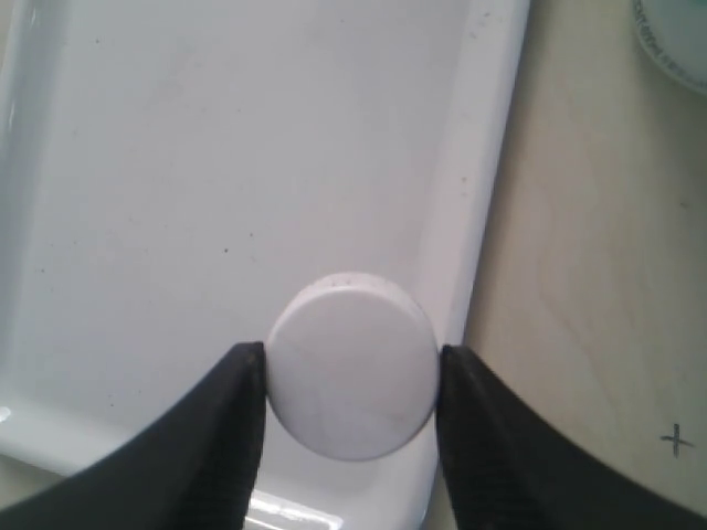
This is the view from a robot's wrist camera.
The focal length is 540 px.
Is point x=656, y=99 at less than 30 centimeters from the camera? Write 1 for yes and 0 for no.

1

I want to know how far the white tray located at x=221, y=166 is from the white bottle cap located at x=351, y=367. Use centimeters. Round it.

12 centimeters

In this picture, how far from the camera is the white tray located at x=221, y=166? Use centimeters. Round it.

20 centimeters

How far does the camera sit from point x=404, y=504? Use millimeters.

63 millimeters

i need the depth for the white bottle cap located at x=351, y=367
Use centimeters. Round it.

11 centimeters

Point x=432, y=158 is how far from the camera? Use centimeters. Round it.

19 centimeters

